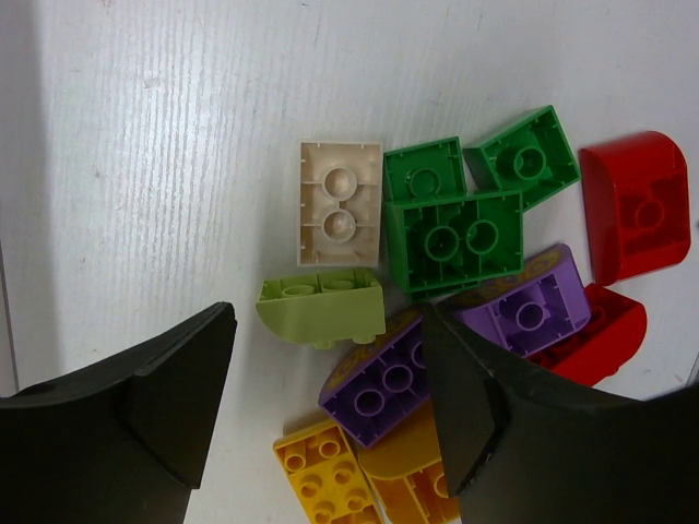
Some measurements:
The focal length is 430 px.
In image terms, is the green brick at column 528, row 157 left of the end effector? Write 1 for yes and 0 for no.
0

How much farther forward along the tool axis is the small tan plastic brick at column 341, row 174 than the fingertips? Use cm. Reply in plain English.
The fingertips would draw level with the small tan plastic brick at column 341, row 174 after a forward move of 4.7 centimeters.

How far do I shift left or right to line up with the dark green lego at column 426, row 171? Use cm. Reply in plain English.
The side-to-side move that centers the gripper on the dark green lego at column 426, row 171 is 4.0 centimeters to the right.

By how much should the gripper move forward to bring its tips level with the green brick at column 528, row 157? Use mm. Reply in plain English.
Along where the gripper points, the separation between its tips and the green brick at column 528, row 157 is 59 millimeters.

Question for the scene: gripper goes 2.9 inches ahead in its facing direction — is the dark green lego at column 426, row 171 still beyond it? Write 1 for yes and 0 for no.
0

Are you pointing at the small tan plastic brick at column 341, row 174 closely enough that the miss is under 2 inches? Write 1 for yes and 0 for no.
1

